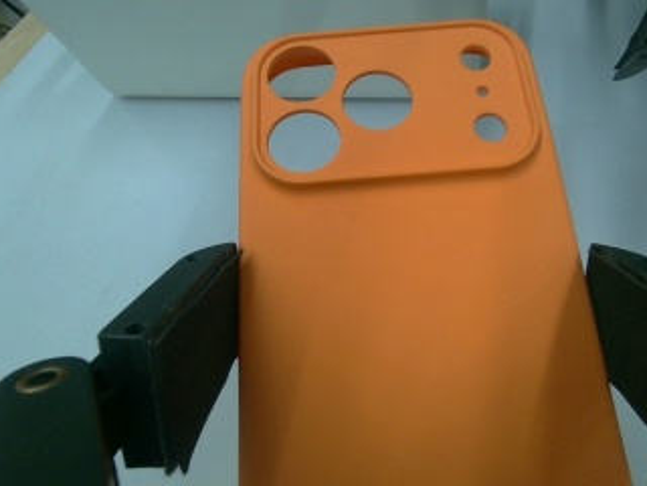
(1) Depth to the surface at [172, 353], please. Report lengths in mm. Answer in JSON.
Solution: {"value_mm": 65}
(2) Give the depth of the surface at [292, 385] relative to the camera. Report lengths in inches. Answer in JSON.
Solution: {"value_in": 3.2}
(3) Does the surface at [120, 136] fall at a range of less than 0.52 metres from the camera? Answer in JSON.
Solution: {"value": true}
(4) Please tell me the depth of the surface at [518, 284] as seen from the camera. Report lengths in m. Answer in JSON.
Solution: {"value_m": 0.082}
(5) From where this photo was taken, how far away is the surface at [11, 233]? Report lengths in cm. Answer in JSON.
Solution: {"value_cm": 29.2}
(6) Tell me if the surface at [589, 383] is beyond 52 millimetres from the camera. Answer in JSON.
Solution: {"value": true}
